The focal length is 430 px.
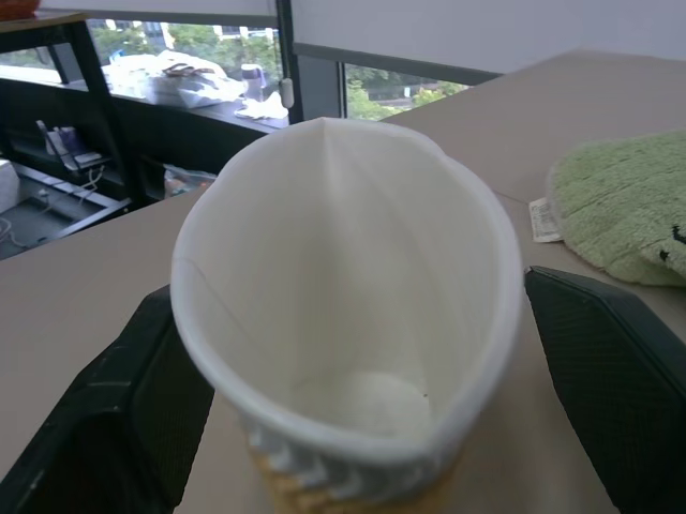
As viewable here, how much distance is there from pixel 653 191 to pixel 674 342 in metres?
0.110

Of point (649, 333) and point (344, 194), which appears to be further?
point (344, 194)

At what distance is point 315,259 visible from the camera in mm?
100

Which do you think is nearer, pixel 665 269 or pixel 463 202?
pixel 463 202

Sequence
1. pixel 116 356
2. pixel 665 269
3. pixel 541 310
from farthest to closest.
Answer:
pixel 665 269, pixel 541 310, pixel 116 356

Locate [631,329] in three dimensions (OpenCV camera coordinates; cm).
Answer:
(4.5, 1.1, 6.5)

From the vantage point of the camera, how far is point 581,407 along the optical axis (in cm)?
7.5

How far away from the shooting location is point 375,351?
119 mm

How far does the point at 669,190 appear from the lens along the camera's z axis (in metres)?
0.143

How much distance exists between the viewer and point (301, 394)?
0.112 meters

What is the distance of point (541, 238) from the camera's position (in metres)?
0.188

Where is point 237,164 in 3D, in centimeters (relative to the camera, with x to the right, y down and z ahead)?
(-1.8, -1.7, 7.4)

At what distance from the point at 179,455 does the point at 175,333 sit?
21 mm

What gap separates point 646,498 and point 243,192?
7.9cm

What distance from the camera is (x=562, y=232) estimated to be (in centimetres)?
18.1

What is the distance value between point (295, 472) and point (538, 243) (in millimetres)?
161

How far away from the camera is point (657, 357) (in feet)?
0.200

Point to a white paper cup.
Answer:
(343,322)
